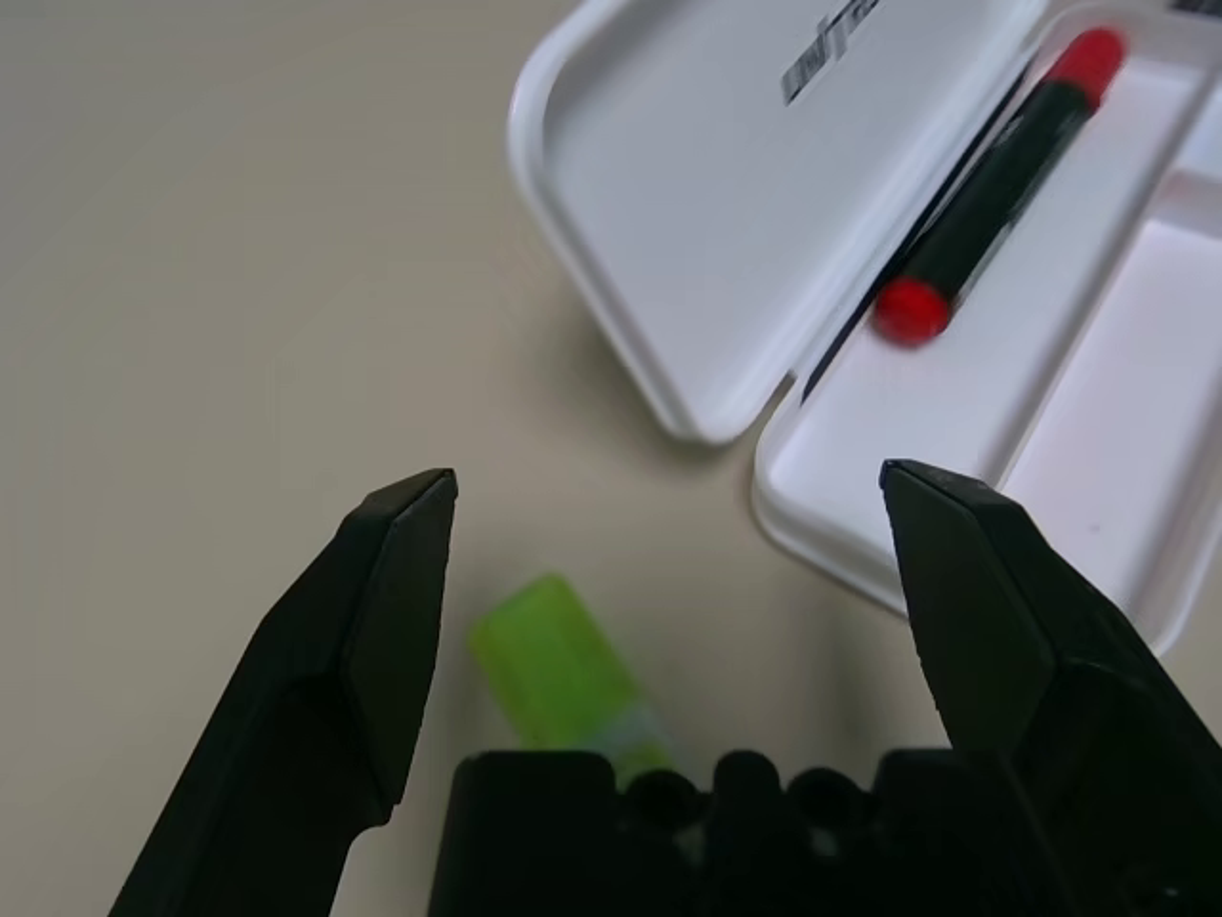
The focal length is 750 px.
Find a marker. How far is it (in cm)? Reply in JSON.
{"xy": [919, 304], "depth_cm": 18.0}
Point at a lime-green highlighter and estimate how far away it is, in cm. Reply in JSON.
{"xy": [566, 692], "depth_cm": 14.8}
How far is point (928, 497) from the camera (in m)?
0.10
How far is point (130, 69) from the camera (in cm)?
29.3
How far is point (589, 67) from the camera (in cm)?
12.5
